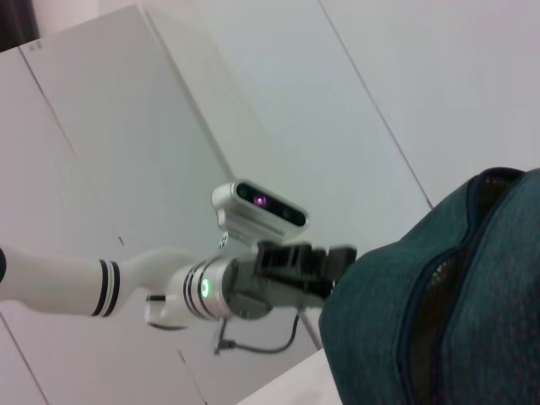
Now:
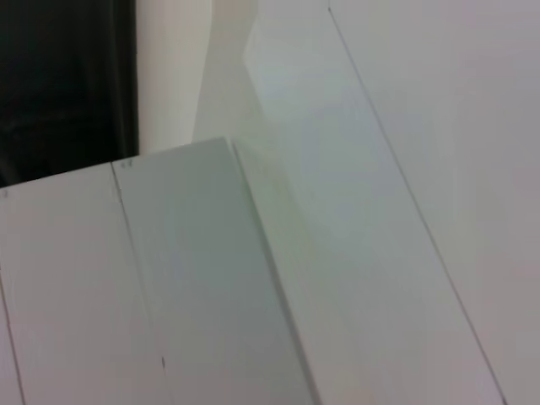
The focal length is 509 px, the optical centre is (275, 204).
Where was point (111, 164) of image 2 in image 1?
[19, 49]
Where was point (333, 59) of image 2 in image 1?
out of view
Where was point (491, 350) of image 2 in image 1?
[409, 157]
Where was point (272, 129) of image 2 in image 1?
out of view
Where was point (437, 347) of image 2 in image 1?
[365, 167]
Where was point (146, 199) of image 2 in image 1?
[64, 81]
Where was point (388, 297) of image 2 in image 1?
[320, 133]
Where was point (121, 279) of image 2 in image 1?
[56, 166]
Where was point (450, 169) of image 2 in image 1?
out of view
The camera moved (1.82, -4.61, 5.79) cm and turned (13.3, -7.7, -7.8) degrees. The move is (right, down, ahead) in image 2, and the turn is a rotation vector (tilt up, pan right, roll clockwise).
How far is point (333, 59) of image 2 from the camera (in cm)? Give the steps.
Match in image 1: out of view, so can't triangulate
Depth by eye ≈ 76.2 cm
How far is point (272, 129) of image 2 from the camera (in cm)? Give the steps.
Match in image 1: out of view, so can't triangulate
Depth by eye ≈ 108.0 cm
